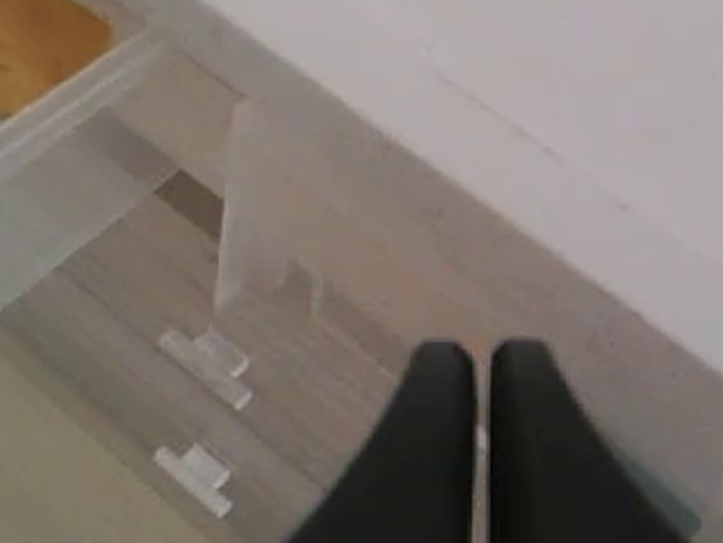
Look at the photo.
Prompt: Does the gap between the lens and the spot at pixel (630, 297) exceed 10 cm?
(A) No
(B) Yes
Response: B

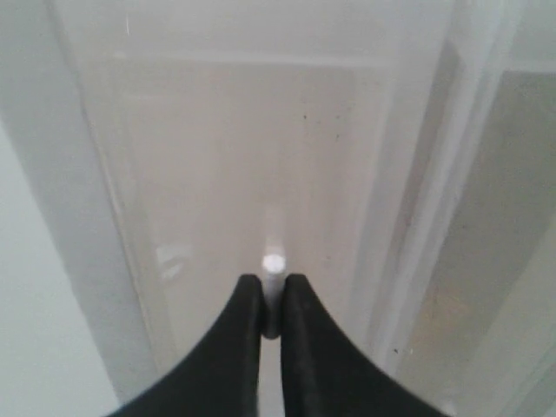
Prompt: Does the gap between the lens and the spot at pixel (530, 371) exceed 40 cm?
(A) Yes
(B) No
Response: B

